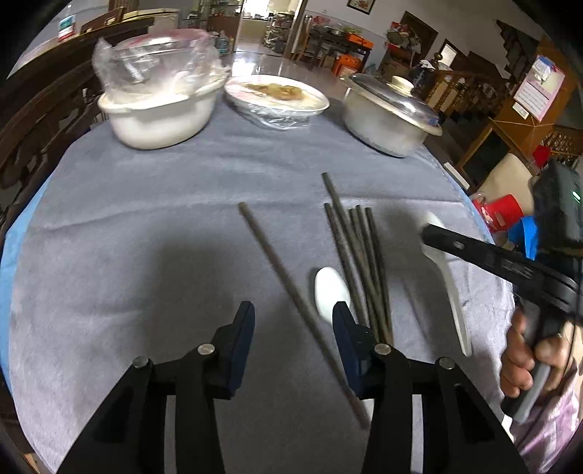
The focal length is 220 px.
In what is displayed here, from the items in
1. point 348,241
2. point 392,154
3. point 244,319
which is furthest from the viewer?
point 392,154

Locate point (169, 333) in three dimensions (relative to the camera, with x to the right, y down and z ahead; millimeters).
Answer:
(-94, 64, 147)

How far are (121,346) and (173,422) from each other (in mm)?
71

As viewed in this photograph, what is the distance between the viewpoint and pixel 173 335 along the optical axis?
147 millimetres

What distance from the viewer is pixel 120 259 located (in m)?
0.162

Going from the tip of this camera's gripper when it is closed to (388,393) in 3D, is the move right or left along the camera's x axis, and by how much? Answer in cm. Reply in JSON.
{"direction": "right", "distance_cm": 3.1}

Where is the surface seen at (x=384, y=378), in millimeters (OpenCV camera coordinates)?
(32, 44, 63)

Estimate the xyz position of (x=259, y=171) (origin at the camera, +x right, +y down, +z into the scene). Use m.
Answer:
(-0.038, -0.095, 0.256)

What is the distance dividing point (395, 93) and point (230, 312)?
41.6 cm

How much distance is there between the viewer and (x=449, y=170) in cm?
150.4

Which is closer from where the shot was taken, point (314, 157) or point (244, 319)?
point (244, 319)

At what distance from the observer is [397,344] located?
0.188 m

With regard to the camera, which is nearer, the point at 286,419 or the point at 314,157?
the point at 286,419

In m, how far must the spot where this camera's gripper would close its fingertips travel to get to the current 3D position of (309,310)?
0.060

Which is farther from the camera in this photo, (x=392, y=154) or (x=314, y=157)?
(x=392, y=154)

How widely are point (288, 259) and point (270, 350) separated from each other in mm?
84

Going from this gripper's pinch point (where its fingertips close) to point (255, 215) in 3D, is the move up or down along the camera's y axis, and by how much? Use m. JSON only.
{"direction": "up", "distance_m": 0.070}

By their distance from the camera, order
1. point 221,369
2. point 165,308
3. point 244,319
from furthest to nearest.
point 165,308 > point 244,319 > point 221,369

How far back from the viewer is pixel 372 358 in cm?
7.3

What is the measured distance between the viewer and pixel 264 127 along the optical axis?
0.312 metres

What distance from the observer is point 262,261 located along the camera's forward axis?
0.199 meters

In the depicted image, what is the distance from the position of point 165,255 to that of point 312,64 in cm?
433.0

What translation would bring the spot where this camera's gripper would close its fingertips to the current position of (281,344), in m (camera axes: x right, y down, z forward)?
(-0.007, 0.040, 0.036)

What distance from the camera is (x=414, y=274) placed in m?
0.237

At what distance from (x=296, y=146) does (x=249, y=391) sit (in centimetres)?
30.7

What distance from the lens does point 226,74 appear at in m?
0.231

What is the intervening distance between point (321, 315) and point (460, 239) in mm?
135
